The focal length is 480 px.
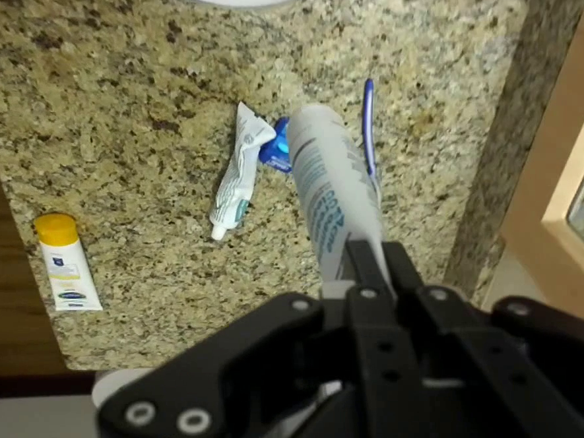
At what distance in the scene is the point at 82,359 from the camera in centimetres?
71.9

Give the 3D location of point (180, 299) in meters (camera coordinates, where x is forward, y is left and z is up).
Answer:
(0.666, 0.153, -0.111)

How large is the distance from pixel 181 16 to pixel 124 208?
9.16 inches

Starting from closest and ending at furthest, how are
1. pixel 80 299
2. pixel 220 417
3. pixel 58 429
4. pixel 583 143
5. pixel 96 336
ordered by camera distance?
1. pixel 220 417
2. pixel 583 143
3. pixel 80 299
4. pixel 96 336
5. pixel 58 429

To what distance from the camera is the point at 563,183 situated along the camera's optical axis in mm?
444

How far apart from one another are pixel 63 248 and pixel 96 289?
3.87 inches

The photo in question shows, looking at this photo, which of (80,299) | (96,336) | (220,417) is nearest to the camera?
(220,417)

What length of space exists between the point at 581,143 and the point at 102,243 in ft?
1.72

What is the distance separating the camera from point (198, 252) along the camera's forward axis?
621 mm

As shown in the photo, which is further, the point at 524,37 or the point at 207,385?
the point at 524,37

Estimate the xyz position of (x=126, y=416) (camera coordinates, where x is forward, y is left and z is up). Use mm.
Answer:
(84, 29, -34)

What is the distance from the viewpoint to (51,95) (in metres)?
0.49

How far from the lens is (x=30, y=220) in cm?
56.9

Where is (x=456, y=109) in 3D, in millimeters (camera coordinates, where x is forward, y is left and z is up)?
(535, -182, 121)

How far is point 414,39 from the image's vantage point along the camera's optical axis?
0.49 m

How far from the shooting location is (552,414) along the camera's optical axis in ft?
0.25

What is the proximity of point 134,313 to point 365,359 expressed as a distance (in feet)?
2.08

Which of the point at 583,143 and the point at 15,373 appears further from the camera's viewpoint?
the point at 15,373

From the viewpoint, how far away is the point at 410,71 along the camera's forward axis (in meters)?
0.51

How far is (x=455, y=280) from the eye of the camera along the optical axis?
0.65 meters

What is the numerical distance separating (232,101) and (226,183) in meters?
0.09

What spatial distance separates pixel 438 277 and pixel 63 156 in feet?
1.67

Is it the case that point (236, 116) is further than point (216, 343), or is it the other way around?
point (236, 116)
